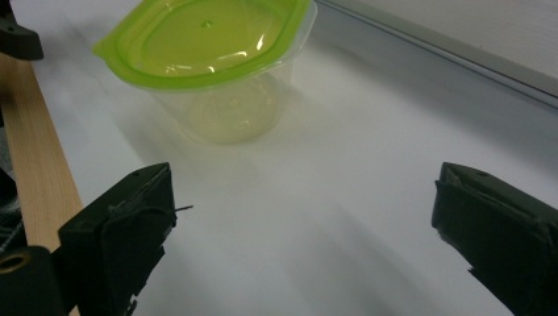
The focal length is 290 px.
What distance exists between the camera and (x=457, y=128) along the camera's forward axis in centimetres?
16.6

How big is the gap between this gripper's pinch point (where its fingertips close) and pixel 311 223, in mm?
44

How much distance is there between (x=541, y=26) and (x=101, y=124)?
0.981 ft

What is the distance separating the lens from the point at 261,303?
0.13 m

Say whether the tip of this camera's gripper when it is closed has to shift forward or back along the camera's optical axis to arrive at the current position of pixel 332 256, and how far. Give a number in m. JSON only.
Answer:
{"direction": "forward", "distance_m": 0.024}

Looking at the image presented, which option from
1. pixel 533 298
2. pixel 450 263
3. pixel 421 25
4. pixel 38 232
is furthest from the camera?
pixel 421 25

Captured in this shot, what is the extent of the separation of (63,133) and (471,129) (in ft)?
0.89

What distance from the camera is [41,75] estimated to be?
9.93 inches

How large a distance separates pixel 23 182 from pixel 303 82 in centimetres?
19.9

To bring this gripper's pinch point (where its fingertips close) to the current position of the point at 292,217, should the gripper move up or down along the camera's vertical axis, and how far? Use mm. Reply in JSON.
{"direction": "down", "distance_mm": 25}

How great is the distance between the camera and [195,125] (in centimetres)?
19.4

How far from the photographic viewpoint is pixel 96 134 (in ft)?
0.66

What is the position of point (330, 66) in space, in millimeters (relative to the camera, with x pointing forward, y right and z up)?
(210, 39, 67)

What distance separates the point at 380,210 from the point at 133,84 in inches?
5.33

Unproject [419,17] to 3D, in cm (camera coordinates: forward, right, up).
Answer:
(20.0, 9.9, 9.8)

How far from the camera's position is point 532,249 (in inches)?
2.31

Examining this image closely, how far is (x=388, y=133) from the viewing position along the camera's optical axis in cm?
17.0

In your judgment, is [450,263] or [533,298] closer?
[533,298]

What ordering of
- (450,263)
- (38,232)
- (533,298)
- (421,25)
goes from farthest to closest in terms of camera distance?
(421,25)
(38,232)
(450,263)
(533,298)

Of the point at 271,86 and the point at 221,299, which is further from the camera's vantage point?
the point at 271,86

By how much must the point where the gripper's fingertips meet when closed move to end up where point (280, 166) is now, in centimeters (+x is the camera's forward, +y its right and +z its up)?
(5.5, -0.7, 0.1)

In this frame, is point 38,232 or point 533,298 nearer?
point 533,298

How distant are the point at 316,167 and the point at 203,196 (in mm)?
67

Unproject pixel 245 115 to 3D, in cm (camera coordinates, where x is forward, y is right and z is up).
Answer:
(19.3, -2.2, 2.9)

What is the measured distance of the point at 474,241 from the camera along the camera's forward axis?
73mm

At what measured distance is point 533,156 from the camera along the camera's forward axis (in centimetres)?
15.0

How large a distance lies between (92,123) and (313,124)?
0.530ft
